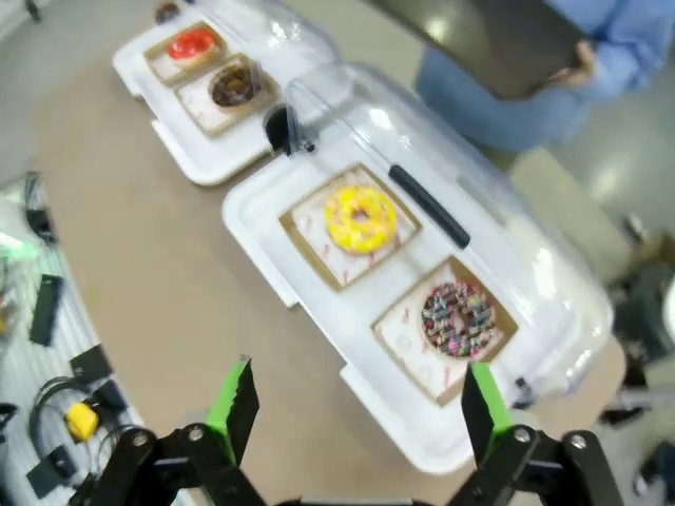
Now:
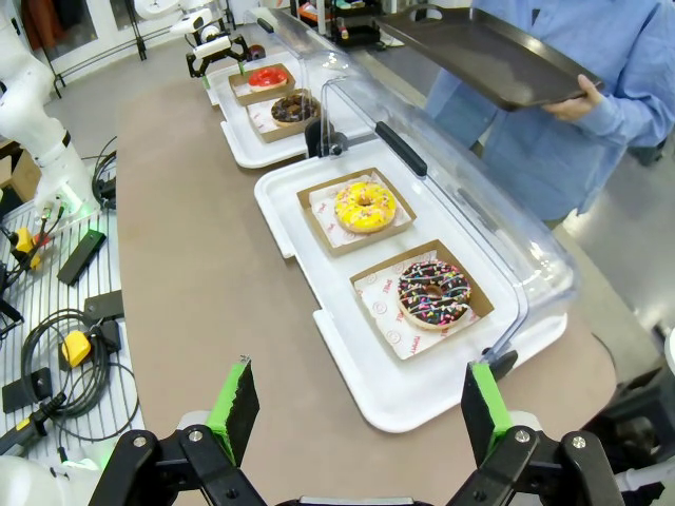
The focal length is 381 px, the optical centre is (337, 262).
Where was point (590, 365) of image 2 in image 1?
[604, 351]
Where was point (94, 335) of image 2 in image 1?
[97, 403]
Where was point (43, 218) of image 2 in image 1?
out of view
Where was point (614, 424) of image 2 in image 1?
hidden
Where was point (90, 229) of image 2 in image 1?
[42, 273]
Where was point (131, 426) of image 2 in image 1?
hidden
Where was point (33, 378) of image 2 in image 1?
[51, 460]
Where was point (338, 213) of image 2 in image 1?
[332, 235]
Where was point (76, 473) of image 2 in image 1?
out of view
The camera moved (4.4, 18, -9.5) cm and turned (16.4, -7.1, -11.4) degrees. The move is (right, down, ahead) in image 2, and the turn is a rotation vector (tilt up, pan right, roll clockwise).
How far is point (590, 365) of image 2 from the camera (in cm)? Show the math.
In image 1: (604, 351)
Lens distortion: too large to triangulate
Depth by eye ≈ 43.0 cm
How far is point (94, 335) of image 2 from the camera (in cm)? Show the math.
In image 1: (97, 403)
Lens distortion: too large to triangulate
Depth by eye ≈ 61.2 cm
